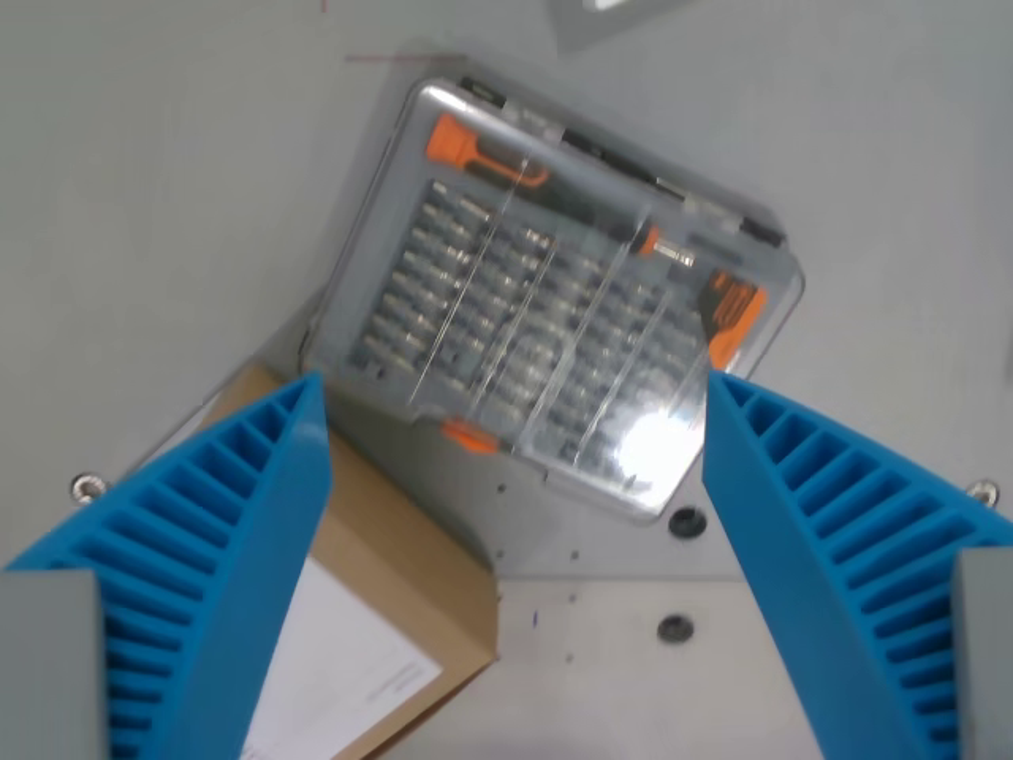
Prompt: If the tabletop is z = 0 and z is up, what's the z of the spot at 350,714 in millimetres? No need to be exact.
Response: 63 mm

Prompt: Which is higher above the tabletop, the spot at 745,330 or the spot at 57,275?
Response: The spot at 745,330

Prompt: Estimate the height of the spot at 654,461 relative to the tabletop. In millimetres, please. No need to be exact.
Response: 23 mm

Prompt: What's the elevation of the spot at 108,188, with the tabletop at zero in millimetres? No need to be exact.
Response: 0 mm

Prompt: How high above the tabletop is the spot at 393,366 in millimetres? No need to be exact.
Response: 17 mm

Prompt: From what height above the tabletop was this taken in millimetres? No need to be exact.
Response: 389 mm

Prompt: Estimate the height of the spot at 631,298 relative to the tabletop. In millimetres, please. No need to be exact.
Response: 19 mm

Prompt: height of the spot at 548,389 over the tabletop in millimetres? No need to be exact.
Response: 19 mm

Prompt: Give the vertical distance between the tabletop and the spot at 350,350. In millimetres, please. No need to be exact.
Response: 16 mm

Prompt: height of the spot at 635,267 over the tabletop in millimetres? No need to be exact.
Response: 18 mm

